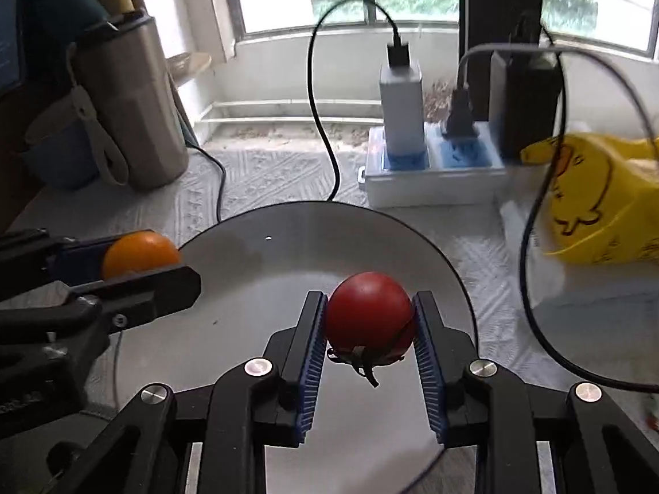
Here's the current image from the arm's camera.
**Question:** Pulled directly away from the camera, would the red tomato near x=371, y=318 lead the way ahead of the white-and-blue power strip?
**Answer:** no

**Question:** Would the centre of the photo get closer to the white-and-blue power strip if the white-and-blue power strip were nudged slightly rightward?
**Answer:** no

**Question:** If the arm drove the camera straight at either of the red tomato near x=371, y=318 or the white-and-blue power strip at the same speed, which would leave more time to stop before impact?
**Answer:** the white-and-blue power strip

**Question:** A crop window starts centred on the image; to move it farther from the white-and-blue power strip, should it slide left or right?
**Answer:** left

